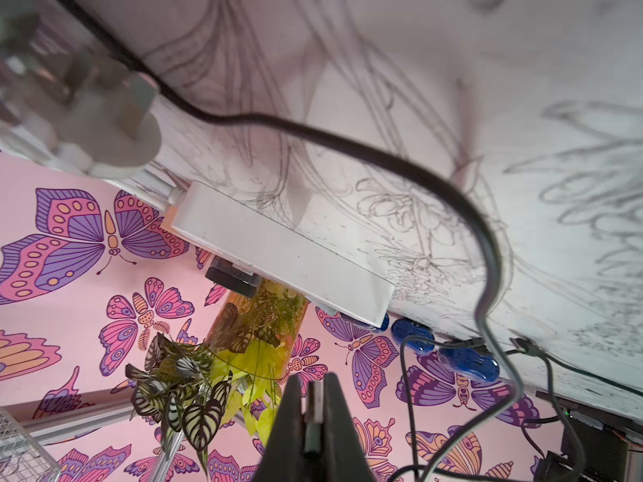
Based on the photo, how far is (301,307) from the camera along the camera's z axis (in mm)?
508

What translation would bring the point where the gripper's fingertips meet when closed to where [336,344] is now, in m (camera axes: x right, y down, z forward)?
(0.046, 0.241, 0.731)

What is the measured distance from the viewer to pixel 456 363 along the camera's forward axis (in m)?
0.328

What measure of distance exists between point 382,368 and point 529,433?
359 mm

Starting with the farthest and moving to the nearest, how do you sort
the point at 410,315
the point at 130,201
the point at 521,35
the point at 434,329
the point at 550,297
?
1. the point at 130,201
2. the point at 434,329
3. the point at 410,315
4. the point at 550,297
5. the point at 521,35

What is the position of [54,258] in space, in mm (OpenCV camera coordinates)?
(-413, 24, 402)

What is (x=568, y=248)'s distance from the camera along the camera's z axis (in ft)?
0.236

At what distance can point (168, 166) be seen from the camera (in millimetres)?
167

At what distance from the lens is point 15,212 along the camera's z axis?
344mm

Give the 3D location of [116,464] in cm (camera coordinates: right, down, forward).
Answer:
(-51.0, 51.8, 66.3)

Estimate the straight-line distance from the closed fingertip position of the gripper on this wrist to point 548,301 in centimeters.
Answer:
9.6

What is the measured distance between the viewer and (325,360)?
32.27 inches

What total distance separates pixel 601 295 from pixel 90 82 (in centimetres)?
15.7

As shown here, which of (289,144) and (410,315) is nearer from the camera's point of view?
(289,144)

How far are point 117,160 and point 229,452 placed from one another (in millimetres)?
966

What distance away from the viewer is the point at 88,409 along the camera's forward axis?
1.716 feet

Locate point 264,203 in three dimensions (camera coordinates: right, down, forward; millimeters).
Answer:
(-32, -20, 151)

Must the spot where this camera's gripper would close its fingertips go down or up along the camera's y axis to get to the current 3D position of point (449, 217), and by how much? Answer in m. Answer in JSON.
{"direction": "up", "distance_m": 0.056}

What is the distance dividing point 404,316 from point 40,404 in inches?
24.74

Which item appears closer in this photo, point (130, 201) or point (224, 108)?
point (224, 108)

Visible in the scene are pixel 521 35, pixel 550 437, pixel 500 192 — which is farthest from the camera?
pixel 550 437

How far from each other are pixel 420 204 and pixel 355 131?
0.031 meters

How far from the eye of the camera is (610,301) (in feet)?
0.293

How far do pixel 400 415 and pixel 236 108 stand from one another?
2.791 ft

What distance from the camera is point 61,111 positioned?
0.066 metres

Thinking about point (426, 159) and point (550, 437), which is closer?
point (426, 159)

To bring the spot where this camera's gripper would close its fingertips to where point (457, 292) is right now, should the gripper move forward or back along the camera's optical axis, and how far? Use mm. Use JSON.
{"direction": "forward", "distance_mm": 55}
